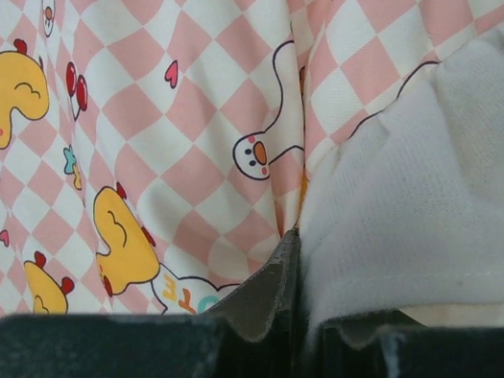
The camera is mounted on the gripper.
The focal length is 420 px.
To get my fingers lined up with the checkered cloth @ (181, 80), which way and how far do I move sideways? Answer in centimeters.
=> Maybe 4.3 cm left.
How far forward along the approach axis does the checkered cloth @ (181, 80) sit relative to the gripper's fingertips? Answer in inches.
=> 1.6 in or so.
